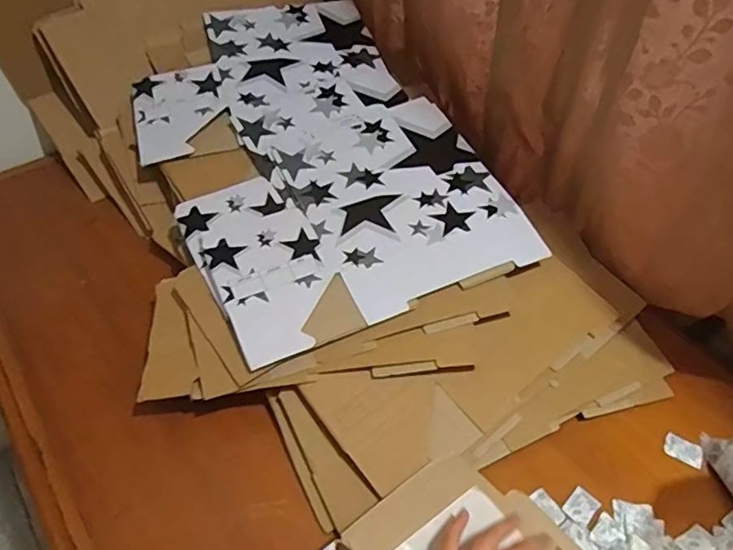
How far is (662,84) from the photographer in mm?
594

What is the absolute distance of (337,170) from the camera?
2.598 feet

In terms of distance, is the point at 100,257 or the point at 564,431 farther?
the point at 100,257

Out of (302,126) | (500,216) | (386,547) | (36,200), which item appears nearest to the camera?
(386,547)

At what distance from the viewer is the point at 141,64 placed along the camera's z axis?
1109 millimetres

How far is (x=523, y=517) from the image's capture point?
469 mm

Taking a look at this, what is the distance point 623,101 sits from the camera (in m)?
0.63

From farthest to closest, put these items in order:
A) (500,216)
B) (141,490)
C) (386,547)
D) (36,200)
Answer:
(36,200), (500,216), (141,490), (386,547)

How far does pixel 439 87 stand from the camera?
1012 mm

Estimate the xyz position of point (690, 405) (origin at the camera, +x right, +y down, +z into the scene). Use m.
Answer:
(0.405, 0.164, 0.668)

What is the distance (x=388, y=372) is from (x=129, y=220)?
507 mm

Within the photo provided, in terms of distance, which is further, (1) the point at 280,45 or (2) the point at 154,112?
(1) the point at 280,45

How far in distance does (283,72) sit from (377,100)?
17.0cm

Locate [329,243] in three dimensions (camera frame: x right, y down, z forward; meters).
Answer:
(-0.048, -0.042, 0.709)

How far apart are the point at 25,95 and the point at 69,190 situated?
0.626ft

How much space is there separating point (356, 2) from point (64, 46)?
1.755 feet

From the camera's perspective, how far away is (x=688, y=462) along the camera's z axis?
0.62 meters

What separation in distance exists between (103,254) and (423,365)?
564mm

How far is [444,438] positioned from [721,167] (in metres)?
0.43

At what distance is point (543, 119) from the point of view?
0.82m

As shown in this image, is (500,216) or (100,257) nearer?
(500,216)

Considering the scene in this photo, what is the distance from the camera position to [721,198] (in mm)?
611

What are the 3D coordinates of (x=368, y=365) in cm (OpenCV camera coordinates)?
(0.3, 10.7, 63.2)
